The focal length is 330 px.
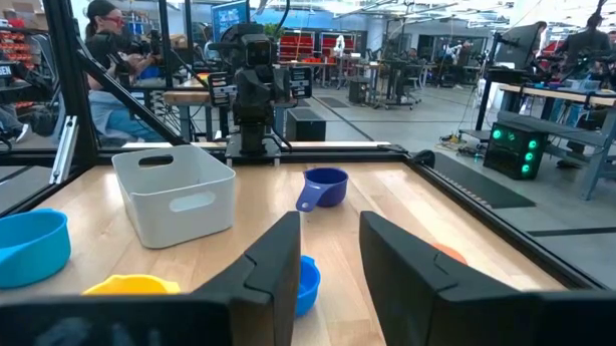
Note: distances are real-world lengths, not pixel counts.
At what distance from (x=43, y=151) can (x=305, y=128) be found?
82.67 inches

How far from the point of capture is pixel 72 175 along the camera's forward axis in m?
0.647

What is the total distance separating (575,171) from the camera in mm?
3366

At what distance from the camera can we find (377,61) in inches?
202.80

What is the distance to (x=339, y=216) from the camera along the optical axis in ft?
1.731

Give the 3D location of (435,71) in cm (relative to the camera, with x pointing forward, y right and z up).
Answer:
(517.6, 202.8, 160.6)

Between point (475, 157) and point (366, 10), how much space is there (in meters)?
2.762

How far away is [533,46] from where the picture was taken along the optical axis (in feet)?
9.983

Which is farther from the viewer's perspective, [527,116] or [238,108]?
[527,116]

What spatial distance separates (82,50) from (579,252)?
8.502 ft

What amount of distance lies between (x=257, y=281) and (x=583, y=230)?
2.901 metres

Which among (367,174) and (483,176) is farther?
(483,176)

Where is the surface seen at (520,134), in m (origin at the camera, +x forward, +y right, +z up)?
(3.125, 2.033, 0.365)

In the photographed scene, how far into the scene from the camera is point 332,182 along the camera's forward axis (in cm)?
59.5

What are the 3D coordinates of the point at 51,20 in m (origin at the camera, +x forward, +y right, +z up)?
(0.600, -0.483, 0.288)

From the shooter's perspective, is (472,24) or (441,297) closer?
(441,297)

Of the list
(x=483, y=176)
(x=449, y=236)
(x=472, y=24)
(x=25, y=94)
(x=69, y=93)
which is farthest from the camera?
(x=472, y=24)

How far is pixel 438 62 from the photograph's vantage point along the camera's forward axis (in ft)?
16.738

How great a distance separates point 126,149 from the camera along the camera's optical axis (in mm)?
747

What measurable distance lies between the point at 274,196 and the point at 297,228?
0.502m

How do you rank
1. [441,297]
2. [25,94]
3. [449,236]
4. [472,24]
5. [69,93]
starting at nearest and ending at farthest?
[441,297]
[449,236]
[69,93]
[25,94]
[472,24]

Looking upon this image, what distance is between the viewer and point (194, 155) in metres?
0.585

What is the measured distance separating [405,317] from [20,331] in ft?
0.228
